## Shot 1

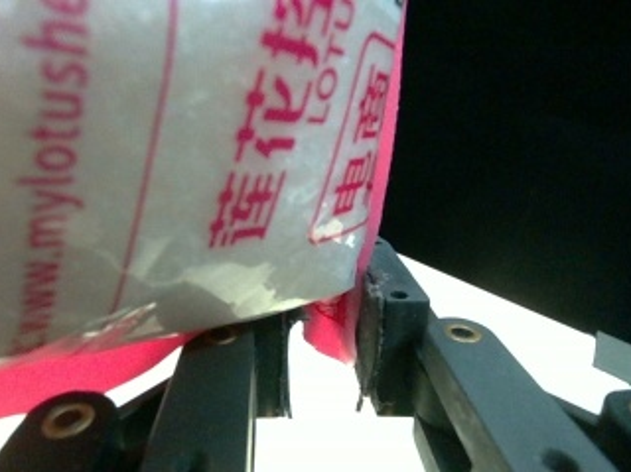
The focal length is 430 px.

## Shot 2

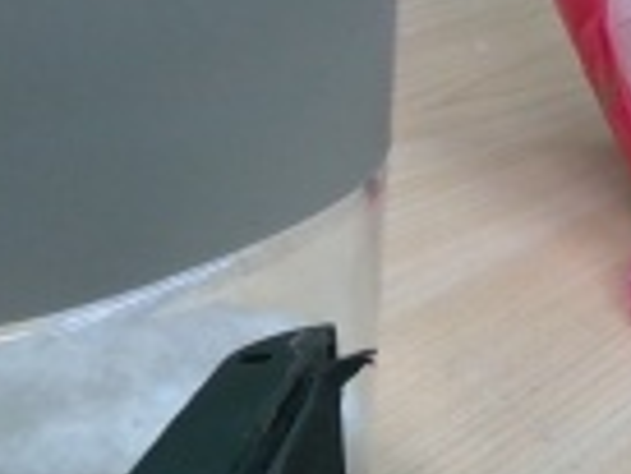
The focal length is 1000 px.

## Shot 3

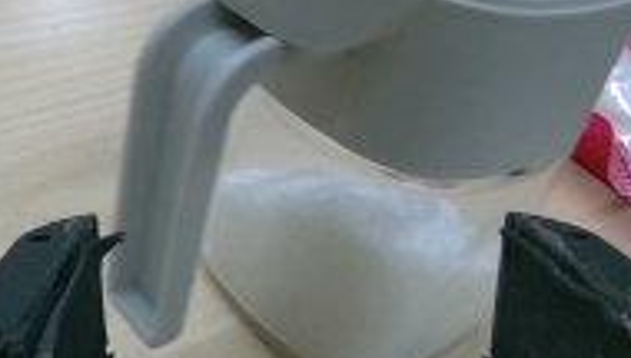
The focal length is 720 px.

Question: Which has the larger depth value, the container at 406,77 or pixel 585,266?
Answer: the container at 406,77

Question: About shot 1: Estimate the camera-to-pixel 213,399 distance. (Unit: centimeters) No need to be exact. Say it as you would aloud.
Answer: six centimetres

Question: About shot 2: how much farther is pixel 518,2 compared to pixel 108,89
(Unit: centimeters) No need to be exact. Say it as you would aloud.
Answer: twenty-five centimetres

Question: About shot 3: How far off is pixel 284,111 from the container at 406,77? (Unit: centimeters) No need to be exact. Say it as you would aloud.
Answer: three centimetres

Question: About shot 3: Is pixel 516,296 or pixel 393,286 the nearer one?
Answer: pixel 516,296

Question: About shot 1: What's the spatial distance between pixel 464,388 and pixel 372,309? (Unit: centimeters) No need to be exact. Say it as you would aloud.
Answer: two centimetres

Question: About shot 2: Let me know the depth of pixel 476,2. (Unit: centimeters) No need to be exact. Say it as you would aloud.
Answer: thirty-four centimetres

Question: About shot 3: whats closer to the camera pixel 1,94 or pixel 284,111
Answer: pixel 284,111

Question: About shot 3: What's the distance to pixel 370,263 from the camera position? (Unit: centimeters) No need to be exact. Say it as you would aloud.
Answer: sixteen centimetres

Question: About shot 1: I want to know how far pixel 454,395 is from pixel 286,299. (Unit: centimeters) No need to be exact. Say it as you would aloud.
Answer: three centimetres

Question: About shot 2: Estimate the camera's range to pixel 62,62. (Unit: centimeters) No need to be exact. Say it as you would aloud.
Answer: nine centimetres

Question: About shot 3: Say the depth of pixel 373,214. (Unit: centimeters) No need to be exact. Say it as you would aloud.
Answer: sixteen centimetres

